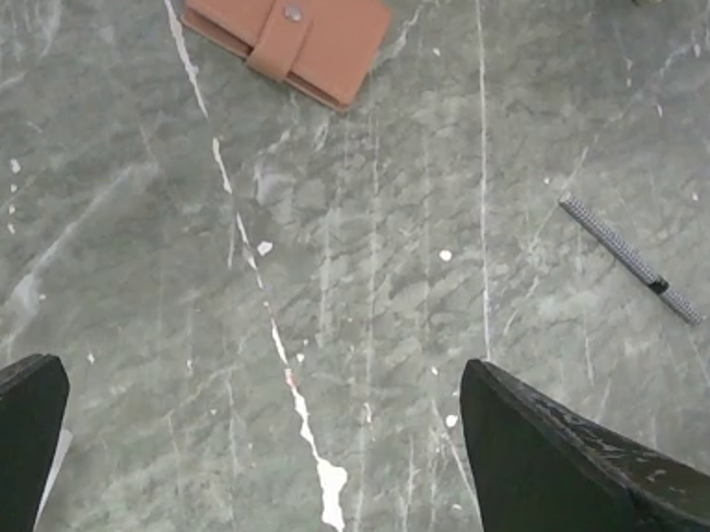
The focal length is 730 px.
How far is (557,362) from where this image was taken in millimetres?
450

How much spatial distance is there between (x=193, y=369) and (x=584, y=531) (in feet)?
0.922

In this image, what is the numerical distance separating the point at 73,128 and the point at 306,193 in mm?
126

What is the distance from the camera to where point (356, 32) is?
0.409 m

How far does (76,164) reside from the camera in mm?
344

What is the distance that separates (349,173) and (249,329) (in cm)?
10.9

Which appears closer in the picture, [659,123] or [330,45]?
[330,45]

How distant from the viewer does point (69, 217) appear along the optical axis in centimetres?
33.7

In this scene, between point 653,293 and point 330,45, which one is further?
point 653,293

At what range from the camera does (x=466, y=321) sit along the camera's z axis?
427 mm

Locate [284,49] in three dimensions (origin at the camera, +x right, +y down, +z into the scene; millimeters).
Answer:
(-38, -114, 384)

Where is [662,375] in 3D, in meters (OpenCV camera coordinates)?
(0.199, 0.071, 0.487)

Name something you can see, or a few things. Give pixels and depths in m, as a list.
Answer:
- thin grey pen-like stick (631, 260): 0.488 m
- table (264, 393): 0.362 m

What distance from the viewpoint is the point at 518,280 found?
45.1cm

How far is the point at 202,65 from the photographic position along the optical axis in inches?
15.20

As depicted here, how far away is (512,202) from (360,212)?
107 millimetres

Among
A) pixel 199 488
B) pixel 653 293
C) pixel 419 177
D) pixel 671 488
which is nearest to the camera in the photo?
pixel 671 488

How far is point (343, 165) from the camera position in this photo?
41.3 centimetres
